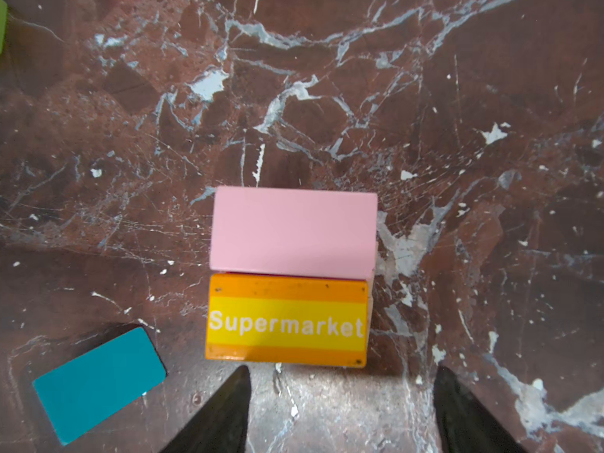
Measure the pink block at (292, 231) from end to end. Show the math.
Actual size ~ 6.0 cm
Edges: (212, 227), (375, 237)
Size in pixels = sqrt((375 - 212)**2 + (237 - 227)**2) = 163 px
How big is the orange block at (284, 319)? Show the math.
Actual size ~ 5.7 cm
Edges: (208, 315), (367, 324)
Size in pixels = sqrt((367 - 208)**2 + (324 - 315)**2) = 159 px
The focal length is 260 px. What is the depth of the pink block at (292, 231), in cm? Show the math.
Distance = focal length * actual size / size in pixels = 260 * 6.0 / 163 = 9.6 cm
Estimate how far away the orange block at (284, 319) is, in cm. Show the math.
Distance = focal length * actual size / size in pixels = 260 * 5.7 / 159 = 9.3 cm
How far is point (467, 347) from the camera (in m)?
0.13
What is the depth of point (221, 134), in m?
0.14
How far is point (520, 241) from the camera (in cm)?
13.5
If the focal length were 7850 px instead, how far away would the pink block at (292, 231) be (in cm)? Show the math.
Distance = focal length * actual size / size in pixels = 7850 * 6.0 / 163 = 289.0 cm
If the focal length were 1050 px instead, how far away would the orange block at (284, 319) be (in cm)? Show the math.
Distance = focal length * actual size / size in pixels = 1050 * 5.7 / 159 = 37.6 cm
